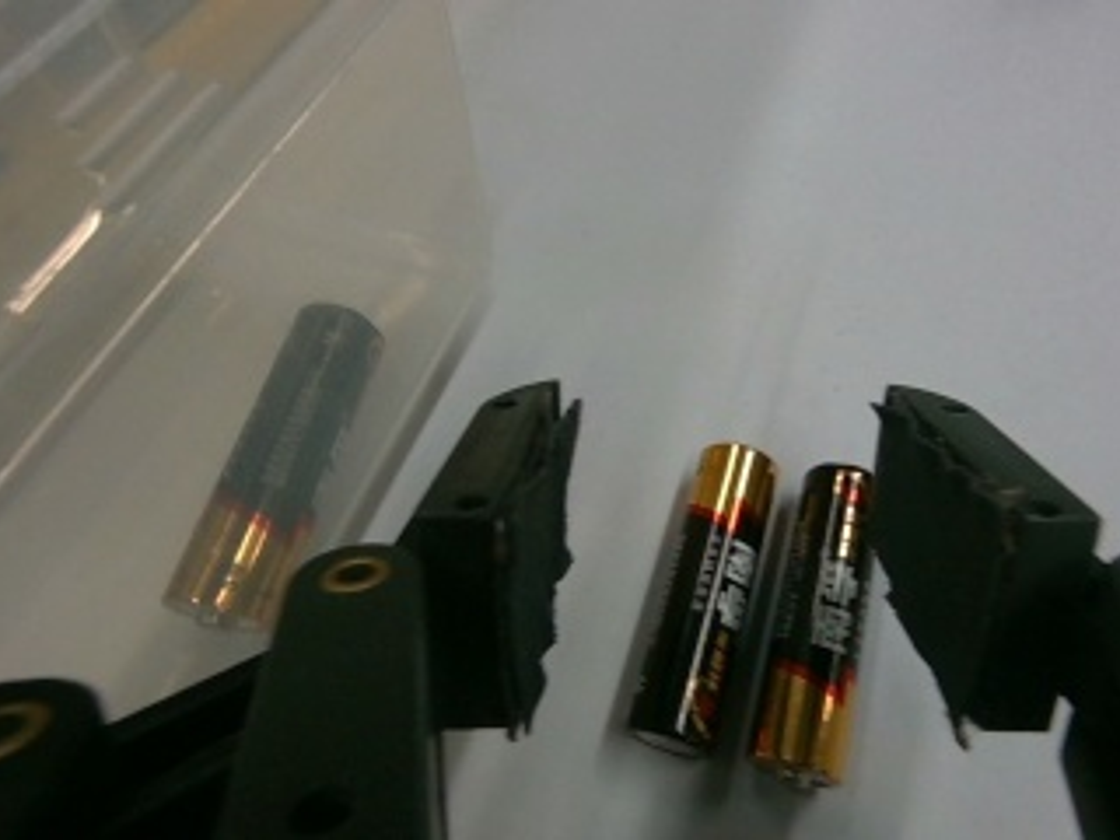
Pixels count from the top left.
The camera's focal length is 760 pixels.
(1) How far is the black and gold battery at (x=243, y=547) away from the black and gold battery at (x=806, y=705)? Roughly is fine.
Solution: 3 inches
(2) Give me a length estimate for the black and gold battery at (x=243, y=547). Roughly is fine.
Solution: 2 inches
